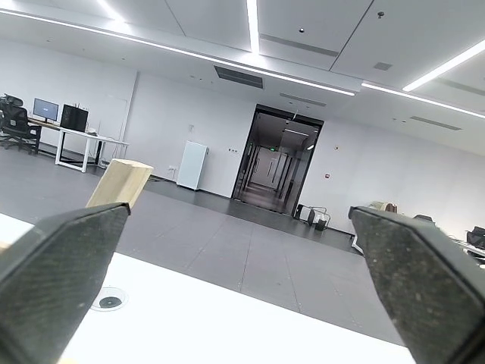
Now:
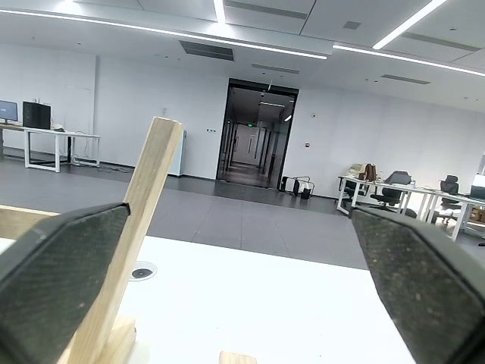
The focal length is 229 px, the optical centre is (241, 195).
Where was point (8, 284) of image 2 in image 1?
on the gripper
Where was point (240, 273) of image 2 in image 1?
[215, 316]
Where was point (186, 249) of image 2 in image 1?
[167, 278]
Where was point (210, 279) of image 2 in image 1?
[180, 319]
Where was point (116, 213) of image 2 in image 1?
on the gripper
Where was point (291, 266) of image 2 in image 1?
[274, 316]
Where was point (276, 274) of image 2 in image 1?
[255, 323]
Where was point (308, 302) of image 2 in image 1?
out of view
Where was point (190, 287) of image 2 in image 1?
[156, 326]
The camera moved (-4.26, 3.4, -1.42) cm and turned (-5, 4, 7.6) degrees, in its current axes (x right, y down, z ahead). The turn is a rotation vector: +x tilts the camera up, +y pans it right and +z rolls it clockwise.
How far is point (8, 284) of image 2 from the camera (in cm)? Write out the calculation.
In image 1: it moves with the camera, so can't triangulate
Estimated depth ≈ 4.5 cm
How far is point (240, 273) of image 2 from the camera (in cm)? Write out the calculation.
In image 1: (215, 316)
Lens distortion: small
Corrected for the turn = (215, 316) rotated by (5, -4, -7.6) degrees = (215, 296)
Disparity in x = 215 - 240 = -25 px
Pixels from centre = 215 - 241 = -26 px
Depth = (focal length · move right - pixels from centre · move ahead) / disparity = (229 · (-4.26) - (-26) · (-1.42)) / (-25) = (-975.54 - 36.92) / (-25) = -1012.46 / (-25) = 40.5 cm
